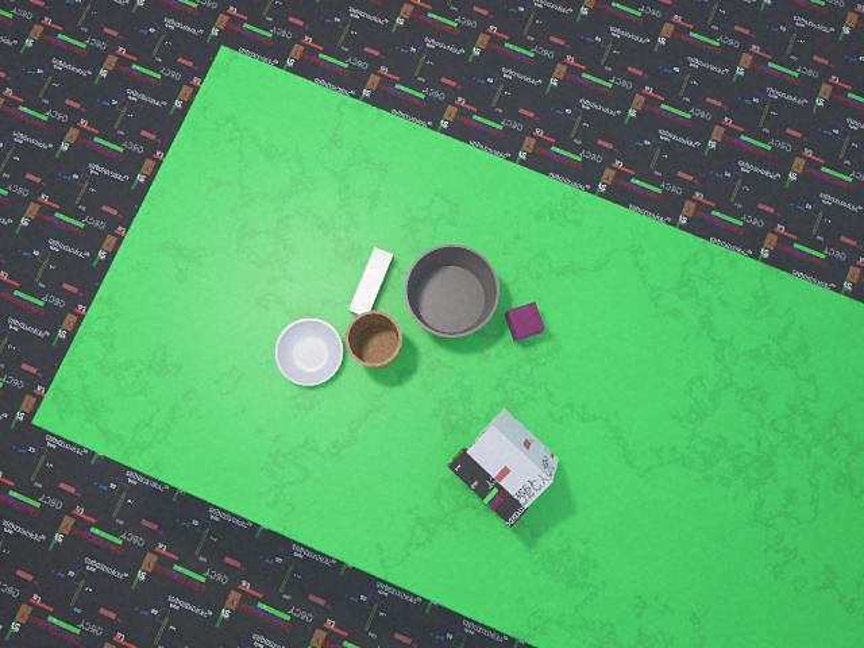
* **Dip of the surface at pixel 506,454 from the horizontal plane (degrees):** 21
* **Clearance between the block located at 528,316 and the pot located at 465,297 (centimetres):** 1.8
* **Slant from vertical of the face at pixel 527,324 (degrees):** 90
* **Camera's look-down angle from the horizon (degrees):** 81
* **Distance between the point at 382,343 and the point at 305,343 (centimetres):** 10.8
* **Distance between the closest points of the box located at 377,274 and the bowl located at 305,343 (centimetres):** 3.2
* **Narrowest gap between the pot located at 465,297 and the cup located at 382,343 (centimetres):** 2.2
